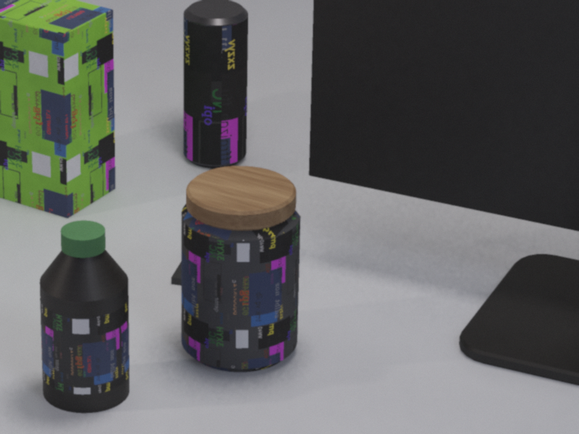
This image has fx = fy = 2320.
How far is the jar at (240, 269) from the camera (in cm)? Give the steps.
Real size ≈ 14.5 cm
Edge pixels: (240, 166), (240, 372)
Size in pixels = 372 − 166 = 206 px
Depth = focal length × real size ÷ size in pixels = 2320 × 14.5 ÷ 206 = 163.3 cm
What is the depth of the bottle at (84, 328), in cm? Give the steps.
Real size ≈ 13.2 cm
Edge pixels: (83, 220), (85, 412)
Size in pixels = √((85 − 83)² + (412 − 220)²) = 192 px
Depth = focal length × real size ÷ size in pixels = 2320 × 13.2 ÷ 192 = 159.5 cm
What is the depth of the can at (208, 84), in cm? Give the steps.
Real size ≈ 5.3 cm
Edge pixels: (183, 84), (247, 84)
Size in pixels = 247 − 183 = 64 px
Depth = focal length × real size ÷ size in pixels = 2320 × 5.3 ÷ 64 = 192.1 cm
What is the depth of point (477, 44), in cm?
164.7
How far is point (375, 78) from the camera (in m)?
1.692
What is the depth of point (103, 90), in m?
1.849
